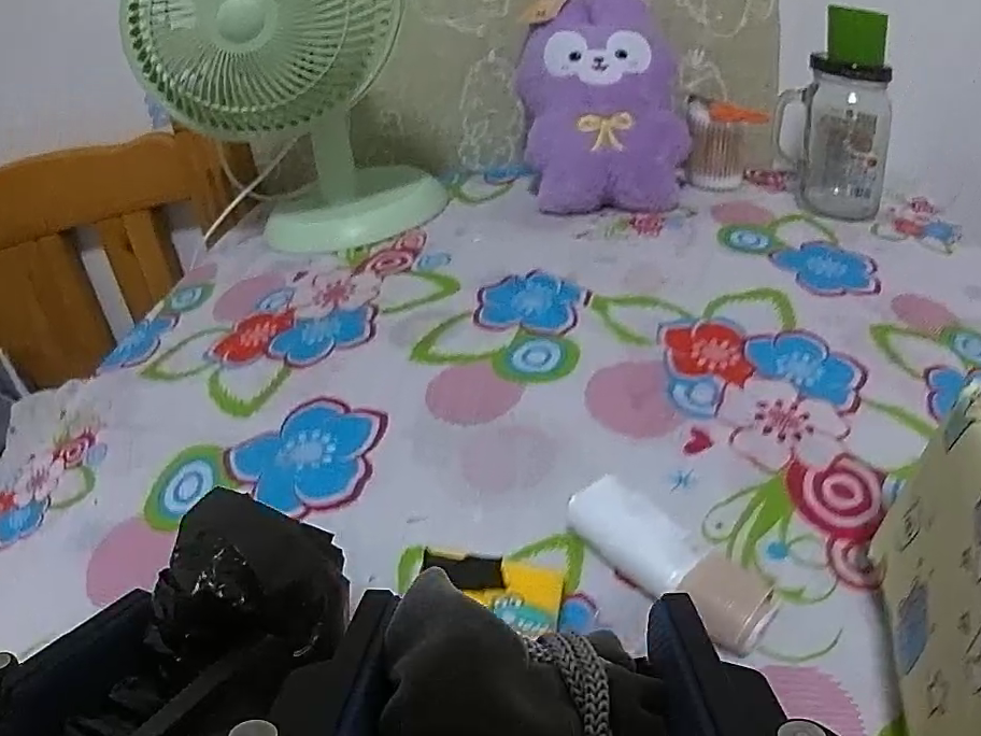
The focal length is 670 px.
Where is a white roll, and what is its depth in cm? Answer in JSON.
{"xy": [640, 546], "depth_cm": 24.2}
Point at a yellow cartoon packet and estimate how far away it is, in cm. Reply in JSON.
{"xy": [500, 578], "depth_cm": 22.8}
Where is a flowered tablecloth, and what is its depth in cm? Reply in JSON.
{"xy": [532, 395], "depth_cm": 34.7}
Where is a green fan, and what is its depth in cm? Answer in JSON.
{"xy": [274, 40], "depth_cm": 36.9}
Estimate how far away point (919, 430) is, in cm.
30.2
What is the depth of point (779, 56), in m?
0.543
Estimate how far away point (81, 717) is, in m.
0.112
